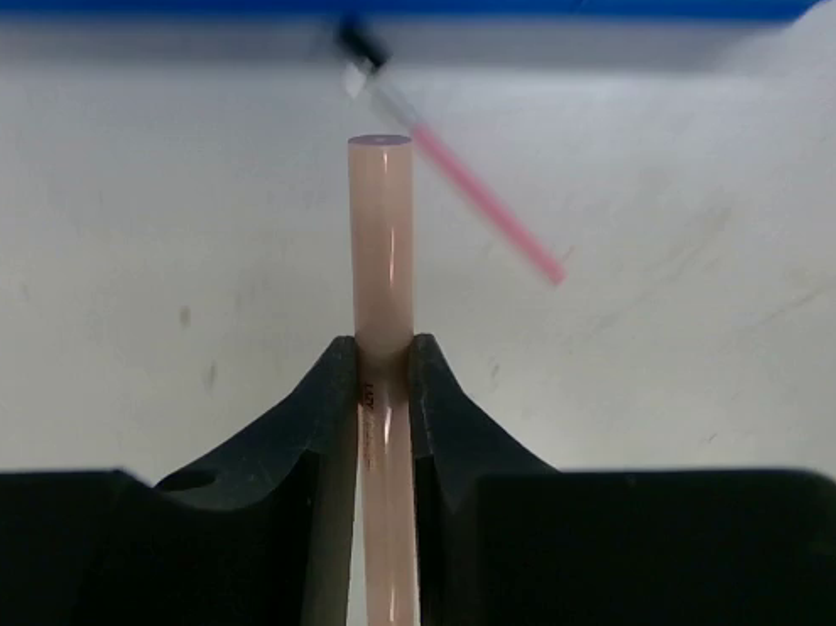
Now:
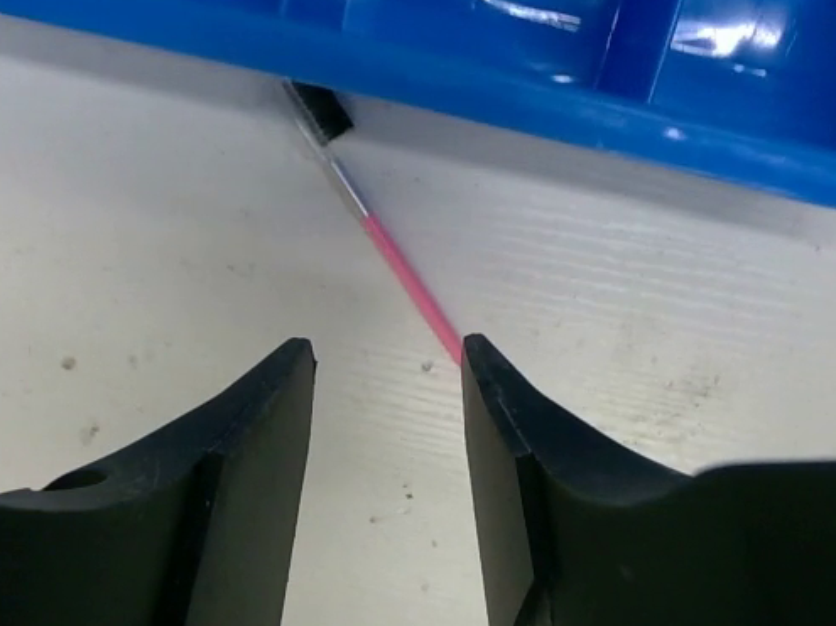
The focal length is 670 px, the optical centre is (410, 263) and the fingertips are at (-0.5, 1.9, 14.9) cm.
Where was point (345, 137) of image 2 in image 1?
[386, 66]
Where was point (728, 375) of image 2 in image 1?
[736, 201]
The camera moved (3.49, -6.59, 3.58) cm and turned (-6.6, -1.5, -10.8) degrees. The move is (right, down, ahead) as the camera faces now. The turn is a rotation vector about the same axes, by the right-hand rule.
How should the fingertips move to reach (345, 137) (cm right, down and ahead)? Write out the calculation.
Match in image 1: (386, 66)
Lens distortion: small
Without the rotation = (386, 66) rotated by (6.6, 1.5, 10.8) degrees = (449, -20)
Parallax in y = -20 - 137 = -157 px
Pixels from centre = -20 - 263 = -283 px
Depth = (focal length · move down - pixels from centre · move ahead) / parallax = (670 · (-6.59) - (-283) · 3.58) / (-157) = (-4415.3 - (-1013.14)) / (-157) = -3402.16 / (-157) = 21.7 cm
Right of the camera = (x - centre x) · depth / focal length = (345 - 410) · 21.7 / 670 = -2.1 cm
Down from the camera = (y - centre y) · depth / focal length = (137 - 263) · 21.7 / 670 = -4.1 cm
Offset = (right, down, depth) - fingertips = (-2.1, -4.1, 21.7) - (-0.5, 1.9, 14.9) = (-1.6, -6.0, 6.8) cm
If I closed now, would that point be between the fingertips? no
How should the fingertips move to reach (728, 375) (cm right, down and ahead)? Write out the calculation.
Match in image 1: (736, 201)
Lens distortion: small
Without the rotation = (736, 201) rotated by (6.6, 1.5, 10.8) degrees = (775, 187)
Parallax in y = 187 - 375 = -188 px
Pixels from centre = 187 - 263 = -76 px
Depth = (focal length · move down - pixels from centre · move ahead) / parallax = (670 · (-6.59) - (-76) · 3.58) / (-188) = (-4415.3 - (-272.08)) / (-188) = -4143.22 / (-188) = 22.0 cm
Right of the camera = (x - centre x) · depth / focal length = (728 - 410) · 22.0 / 670 = 10.4 cm
Down from the camera = (y - centre y) · depth / focal length = (375 - 263) · 22.0 / 670 = 3.7 cm
Offset = (right, down, depth) - fingertips = (10.4, 3.7, 22.0) - (-0.5, 1.9, 14.9) = (10.9, 1.8, 7.1) cm
If I closed now, would that point be between the fingertips? no
